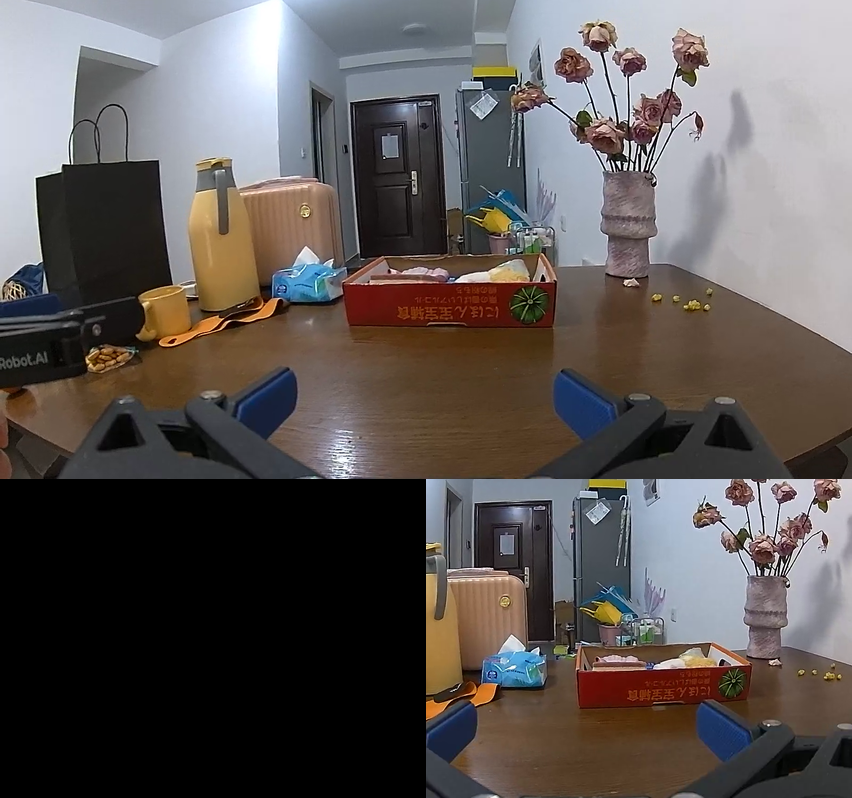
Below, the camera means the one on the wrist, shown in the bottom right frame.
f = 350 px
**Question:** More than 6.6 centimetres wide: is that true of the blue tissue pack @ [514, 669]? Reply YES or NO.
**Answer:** YES

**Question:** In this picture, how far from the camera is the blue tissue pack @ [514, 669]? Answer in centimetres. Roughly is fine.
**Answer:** 69

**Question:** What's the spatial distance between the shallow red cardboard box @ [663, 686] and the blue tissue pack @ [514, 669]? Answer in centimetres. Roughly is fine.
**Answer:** 30

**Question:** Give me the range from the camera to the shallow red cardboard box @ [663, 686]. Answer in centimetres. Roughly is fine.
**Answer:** 58

